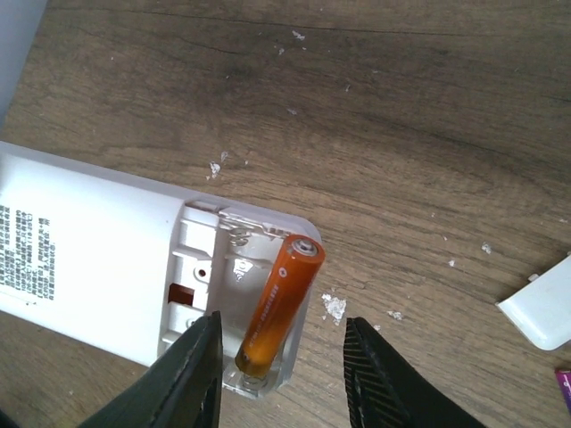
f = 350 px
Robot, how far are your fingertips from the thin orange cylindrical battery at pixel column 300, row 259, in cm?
Measured at the fingertips, my distance to the thin orange cylindrical battery at pixel column 300, row 259 is 2.5 cm.
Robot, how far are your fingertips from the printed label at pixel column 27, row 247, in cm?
Measured at the fingertips, my distance to the printed label at pixel column 27, row 247 is 8.5 cm.
